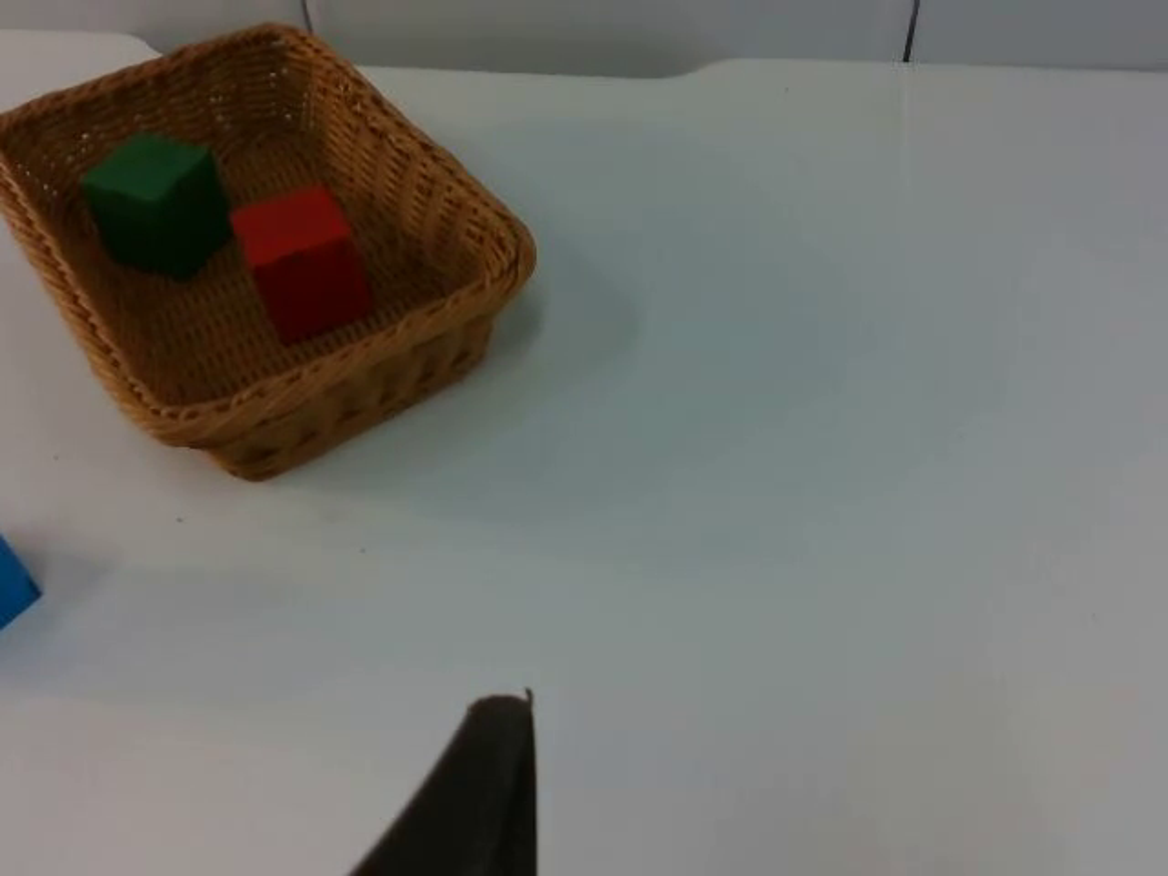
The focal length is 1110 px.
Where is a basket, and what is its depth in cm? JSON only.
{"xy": [345, 393], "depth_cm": 49.1}
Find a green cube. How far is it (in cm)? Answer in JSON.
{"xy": [154, 201], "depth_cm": 55.2}
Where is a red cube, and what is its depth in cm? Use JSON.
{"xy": [302, 260], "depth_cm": 52.3}
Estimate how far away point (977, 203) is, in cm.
61.9
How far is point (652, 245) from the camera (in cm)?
61.0
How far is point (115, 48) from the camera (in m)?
0.769
